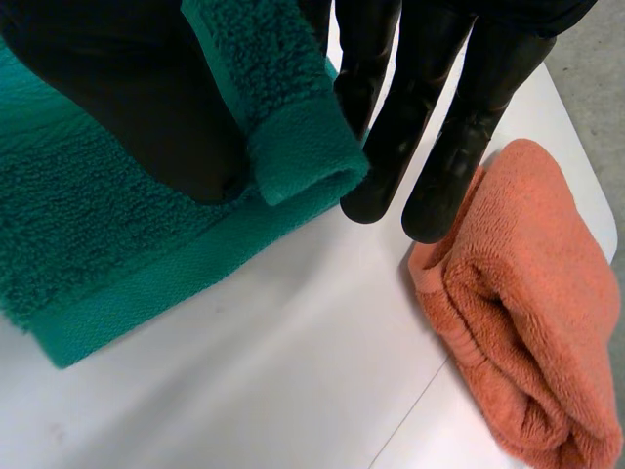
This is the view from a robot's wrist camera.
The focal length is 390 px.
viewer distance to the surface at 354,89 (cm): 13.2
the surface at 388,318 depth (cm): 24.6
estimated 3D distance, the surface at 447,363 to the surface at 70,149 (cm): 25.7
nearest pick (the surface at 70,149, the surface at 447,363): surface at 70,149
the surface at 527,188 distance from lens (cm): 28.0
